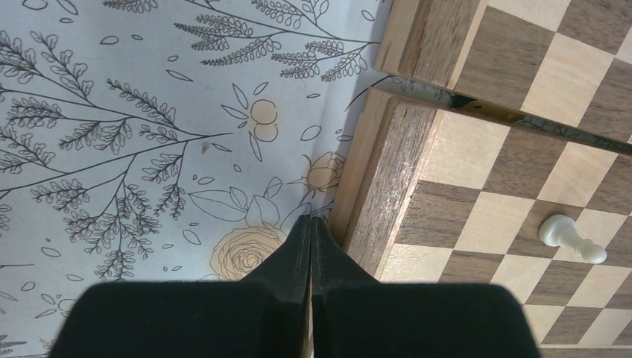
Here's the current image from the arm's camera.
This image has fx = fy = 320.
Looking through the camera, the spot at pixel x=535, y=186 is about 14 centimetres away.
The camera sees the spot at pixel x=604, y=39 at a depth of 12 centimetres.
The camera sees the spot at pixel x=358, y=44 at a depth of 13 centimetres.
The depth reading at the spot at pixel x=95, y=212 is 13 centimetres.
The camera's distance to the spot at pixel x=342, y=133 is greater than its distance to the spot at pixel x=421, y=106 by 2 centimetres.
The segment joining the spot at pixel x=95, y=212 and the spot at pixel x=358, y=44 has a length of 13 centimetres.
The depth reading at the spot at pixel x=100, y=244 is 14 centimetres.
